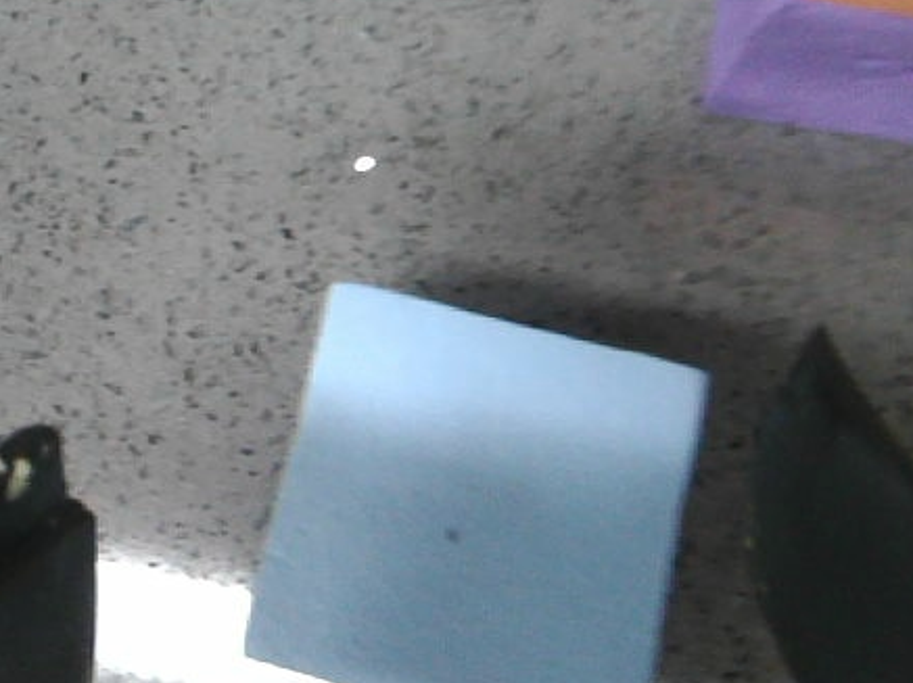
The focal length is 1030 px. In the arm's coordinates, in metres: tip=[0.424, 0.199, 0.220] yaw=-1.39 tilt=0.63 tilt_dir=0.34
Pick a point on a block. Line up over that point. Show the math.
Block: at (483, 510)
Going straight down, the gripper lands at: (449, 492)
Gap right in the picture ≈ 0.005 m
Gap up in the picture ≈ -0.003 m
Picture right, in the arm's axes = (cos(yaw), sin(yaw)) = (cos(-1.39), sin(-1.39)) = (0.180, -0.984)
Picture up, in the arm's axes = (-sin(yaw), cos(yaw)) = (0.984, 0.180)
Move = gap right × picture right + gap up × picture up = 0.005 × (0.180, -0.984) + (-0.003) × (0.984, 0.180) = (-0.002, -0.005) m
New position = tip + move = (0.424, 0.199) + (-0.002, -0.005) = (0.422, 0.194) m
Distance to move = √((-0.002)² + (-0.005)²) = 0.005 m
Lined up before moving (within 0.02 m)? 0.005 < 0.02, so yes
